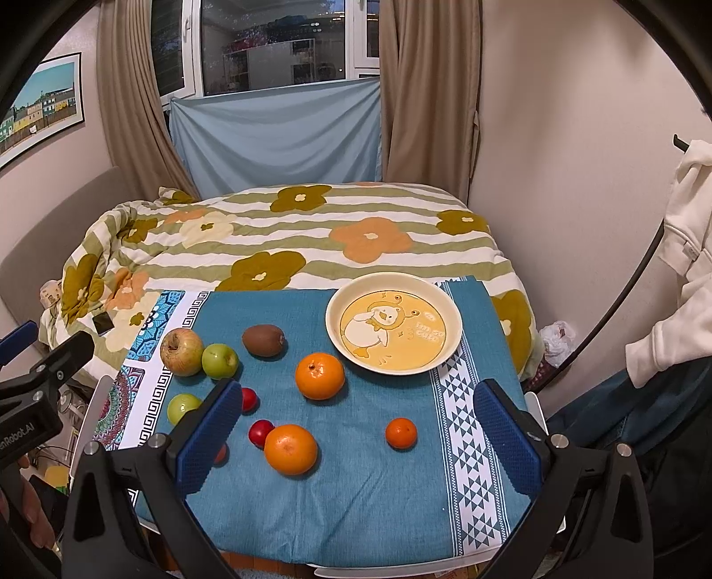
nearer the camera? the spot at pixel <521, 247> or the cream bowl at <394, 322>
cream bowl at <394, 322>

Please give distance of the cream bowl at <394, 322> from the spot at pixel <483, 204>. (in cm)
116.6

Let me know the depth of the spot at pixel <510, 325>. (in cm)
63.9

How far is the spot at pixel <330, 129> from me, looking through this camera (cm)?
133.3

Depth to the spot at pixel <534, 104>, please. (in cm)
66.3

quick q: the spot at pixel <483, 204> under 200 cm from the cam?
Yes

